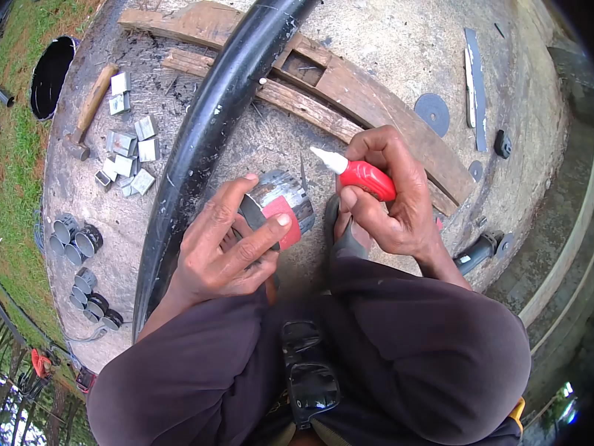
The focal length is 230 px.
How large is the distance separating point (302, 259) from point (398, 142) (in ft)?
1.24

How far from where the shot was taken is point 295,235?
0.22 meters

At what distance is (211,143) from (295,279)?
1.188ft

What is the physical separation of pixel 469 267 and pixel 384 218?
0.55m

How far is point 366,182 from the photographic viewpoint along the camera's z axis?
0.560 feet

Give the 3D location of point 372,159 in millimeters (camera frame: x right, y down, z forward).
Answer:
(66, -55, 186)

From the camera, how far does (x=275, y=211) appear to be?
0.649ft

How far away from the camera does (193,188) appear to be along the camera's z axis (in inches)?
11.05

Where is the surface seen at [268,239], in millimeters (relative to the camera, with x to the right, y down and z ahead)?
(-23, 13, 182)

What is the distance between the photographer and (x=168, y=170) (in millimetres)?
267

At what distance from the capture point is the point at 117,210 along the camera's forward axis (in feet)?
1.26

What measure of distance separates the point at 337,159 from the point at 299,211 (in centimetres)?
6.2

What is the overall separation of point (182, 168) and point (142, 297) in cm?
29.2

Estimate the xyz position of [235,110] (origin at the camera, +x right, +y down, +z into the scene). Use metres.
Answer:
(-0.073, -0.138, 0.248)

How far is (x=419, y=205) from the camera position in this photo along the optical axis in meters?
0.16

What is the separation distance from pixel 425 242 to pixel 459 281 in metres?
0.12

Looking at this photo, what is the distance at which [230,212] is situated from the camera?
19.1 centimetres

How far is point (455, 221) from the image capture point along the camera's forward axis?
0.49m
